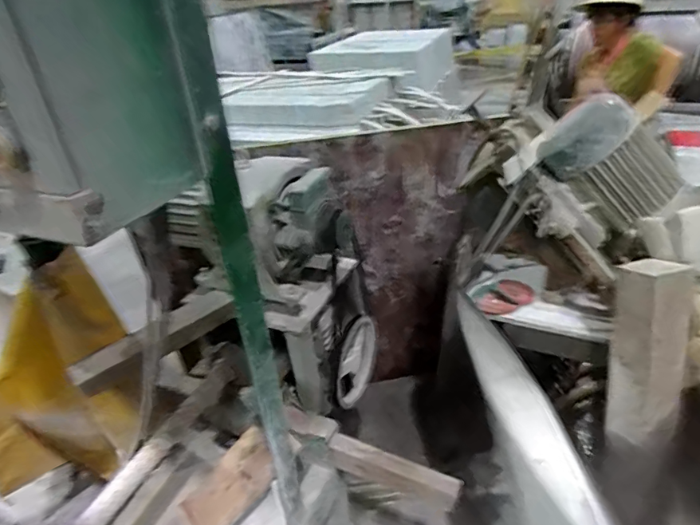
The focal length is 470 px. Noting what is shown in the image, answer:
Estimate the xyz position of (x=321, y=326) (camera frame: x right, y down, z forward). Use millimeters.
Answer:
(-61, 138, 1009)

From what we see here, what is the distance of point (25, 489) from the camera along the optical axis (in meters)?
1.37

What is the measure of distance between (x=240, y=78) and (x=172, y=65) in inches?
68.31

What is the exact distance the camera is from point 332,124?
1.76m

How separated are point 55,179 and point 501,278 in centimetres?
85.2

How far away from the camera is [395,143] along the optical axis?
1.16 m

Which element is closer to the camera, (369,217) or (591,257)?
(591,257)

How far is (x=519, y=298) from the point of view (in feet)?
3.22

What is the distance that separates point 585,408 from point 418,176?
811 mm

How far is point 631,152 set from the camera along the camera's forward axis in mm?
799

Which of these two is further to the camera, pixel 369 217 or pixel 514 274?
pixel 369 217

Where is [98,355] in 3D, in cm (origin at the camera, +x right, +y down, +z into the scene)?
(-44.7, 16.5, 83.5)

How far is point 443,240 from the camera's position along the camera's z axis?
4.592 ft

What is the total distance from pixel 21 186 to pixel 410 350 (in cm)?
143.1

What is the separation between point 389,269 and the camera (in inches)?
55.66

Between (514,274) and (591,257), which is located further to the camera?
(514,274)

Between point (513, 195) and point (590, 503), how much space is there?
495mm

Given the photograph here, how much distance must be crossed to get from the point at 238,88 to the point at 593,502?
1.88 meters

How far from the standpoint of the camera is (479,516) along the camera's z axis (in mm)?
1288

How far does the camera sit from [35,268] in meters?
0.74

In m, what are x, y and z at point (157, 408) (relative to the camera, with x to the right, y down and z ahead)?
(-0.452, 0.341, 1.103)

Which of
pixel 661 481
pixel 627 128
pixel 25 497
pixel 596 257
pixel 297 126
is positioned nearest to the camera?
pixel 627 128

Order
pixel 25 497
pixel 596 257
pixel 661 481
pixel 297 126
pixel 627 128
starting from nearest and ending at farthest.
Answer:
pixel 627 128 → pixel 596 257 → pixel 661 481 → pixel 25 497 → pixel 297 126
